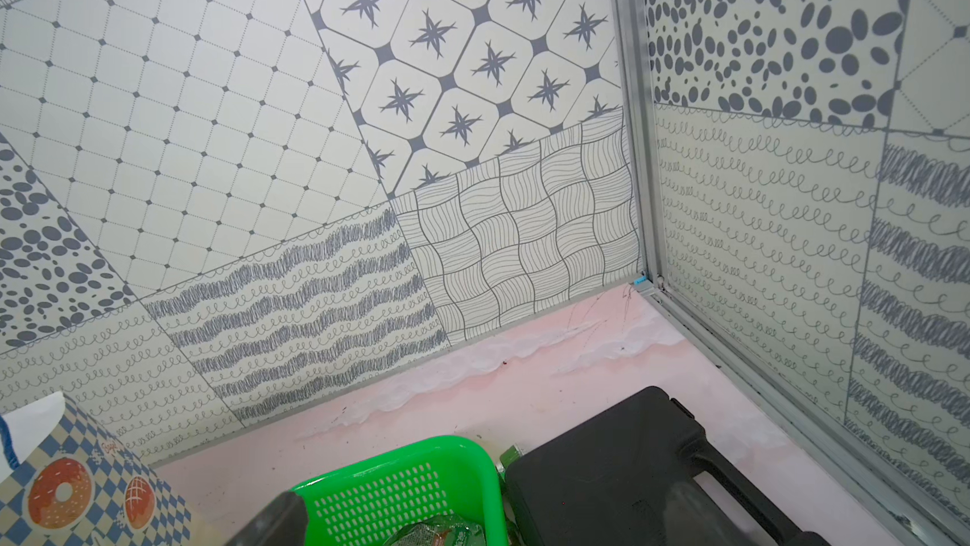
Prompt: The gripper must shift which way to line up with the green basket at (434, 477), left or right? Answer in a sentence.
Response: I'd say left.

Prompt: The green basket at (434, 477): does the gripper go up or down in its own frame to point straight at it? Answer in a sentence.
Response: Go down.

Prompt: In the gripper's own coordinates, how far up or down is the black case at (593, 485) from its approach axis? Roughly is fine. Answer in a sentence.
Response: You'd move 208 millimeters down.

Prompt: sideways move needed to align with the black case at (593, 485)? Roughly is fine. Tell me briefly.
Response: For the black case at (593, 485): 99 millimeters right.

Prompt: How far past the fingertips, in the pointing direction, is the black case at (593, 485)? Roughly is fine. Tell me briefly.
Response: Something like 168 millimeters.

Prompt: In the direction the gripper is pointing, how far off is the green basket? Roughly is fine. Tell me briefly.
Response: 210 millimeters from the fingertips.

